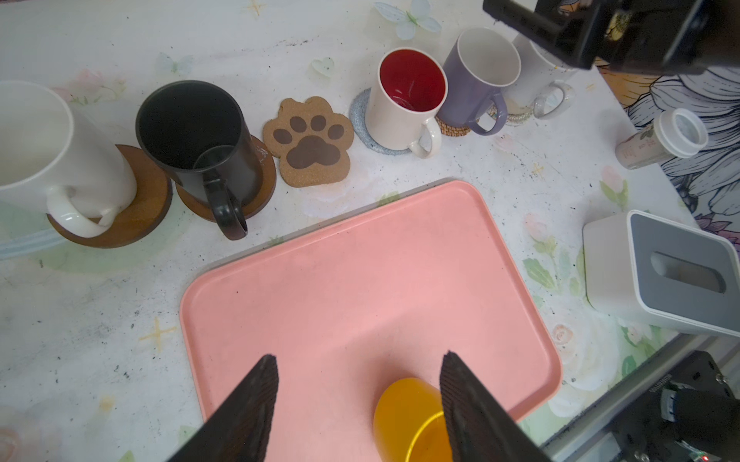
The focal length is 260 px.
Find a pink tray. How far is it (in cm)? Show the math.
Pixel: (360, 260)
Opposite edges: (199, 404), (525, 286)
Apparent size = sqrt((525 - 199)^2 + (404 - 286)^2) = 347 px
Physical size ≈ 38.3 cm
Distance from the camera = focal length * physical size / apparent size = 260 * 38.3 / 347 = 28.7 cm
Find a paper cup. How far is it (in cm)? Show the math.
Pixel: (660, 139)
Opposite edges: (655, 117), (665, 161)
Apparent size = sqrt((665 - 655)^2 + (161 - 117)^2) = 45 px
Physical size ≈ 6.3 cm
Distance from the camera = focal length * physical size / apparent size = 260 * 6.3 / 45 = 36.4 cm
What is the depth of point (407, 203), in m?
0.338
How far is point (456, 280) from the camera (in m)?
0.328
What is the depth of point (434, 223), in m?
0.342
